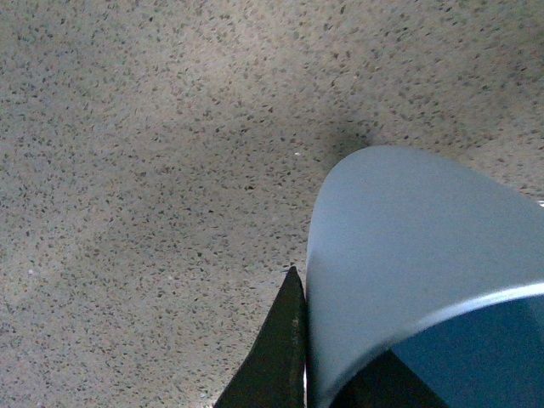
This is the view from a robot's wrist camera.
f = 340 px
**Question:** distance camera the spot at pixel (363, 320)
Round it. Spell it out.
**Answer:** six centimetres

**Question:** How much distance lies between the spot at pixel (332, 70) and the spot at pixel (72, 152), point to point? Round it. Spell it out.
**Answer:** sixteen centimetres

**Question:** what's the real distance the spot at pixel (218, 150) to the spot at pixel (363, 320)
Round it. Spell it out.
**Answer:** fourteen centimetres

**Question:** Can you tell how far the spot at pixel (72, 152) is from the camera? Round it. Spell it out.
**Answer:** twenty centimetres

